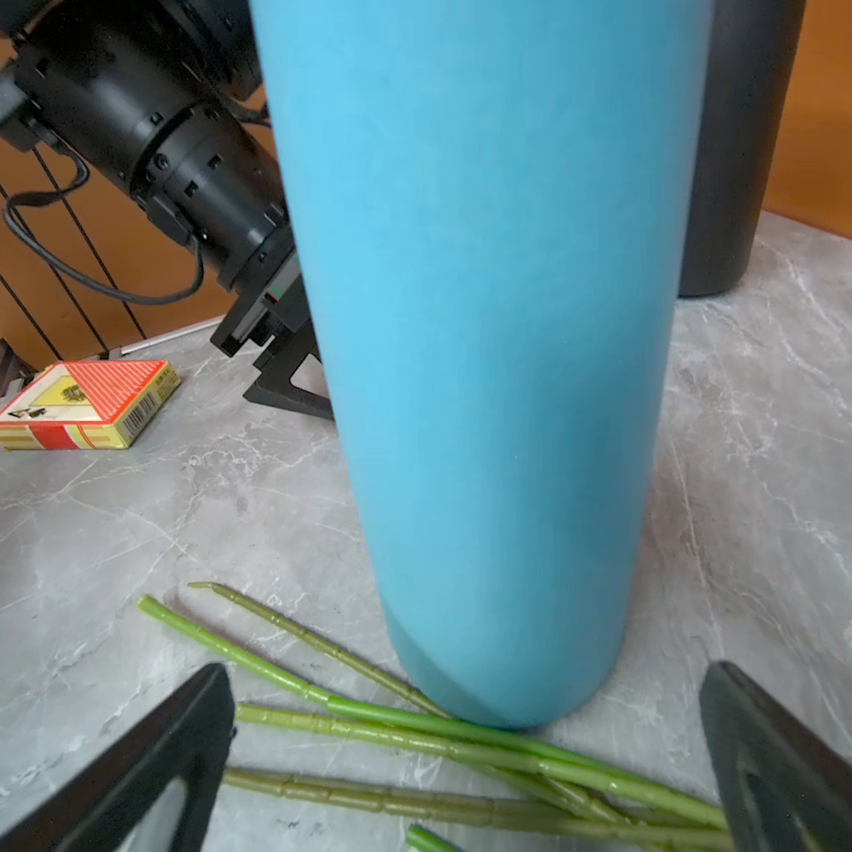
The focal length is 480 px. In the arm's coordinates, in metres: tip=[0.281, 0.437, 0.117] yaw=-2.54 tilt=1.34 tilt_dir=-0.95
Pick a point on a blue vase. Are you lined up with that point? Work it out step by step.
Blue vase: pixel (486, 368)
Going straight down, the gripper lands at: (490, 823)
Offset right in the picture ≈ 0.007 m
Offset up in the picture ≈ 0.031 m
Picture right, in the arm's axes = (cos(yaw), sin(yaw)) = (cos(-2.54), sin(-2.54)) = (-0.824, -0.566)
Picture up, in the arm's axes = (-sin(yaw), cos(yaw)) = (0.566, -0.824)
Move = offset right × picture right + offset up × picture up = 0.007 × (-0.824, -0.566) + 0.031 × (0.566, -0.824) = (0.012, -0.030) m
Target = tip + move = (0.281, 0.437) + (0.012, -0.030) = (0.293, 0.407) m
Distance to move = √(0.012² + (-0.030)²) = 0.032 m
Lined up (within 0.02 m)? 0.032 ≥ 0.02, so no
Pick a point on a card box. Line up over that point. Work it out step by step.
Card box: pixel (86, 406)
Going straight down, the gripper lands at: (490, 823)
Offset right in the picture ≈ -0.260 m
Offset up in the picture ≈ 0.203 m
Picture right, in the arm's axes = (cos(yaw), sin(yaw)) = (cos(-2.54), sin(-2.54)) = (-0.824, -0.566)
Picture up, in the arm's axes = (-sin(yaw), cos(yaw)) = (0.566, -0.824)
Move = offset right × picture right + offset up × picture up = -0.260 × (-0.824, -0.566) + 0.203 × (0.566, -0.824) = (0.329, -0.020) m
Target = tip + move = (0.281, 0.437) + (0.329, -0.020) = (0.610, 0.417) m
Distance to move = √(0.329² + (-0.020)²) = 0.330 m
Lined up before the move (within 0.02 m)? 0.330 ≥ 0.02, so no
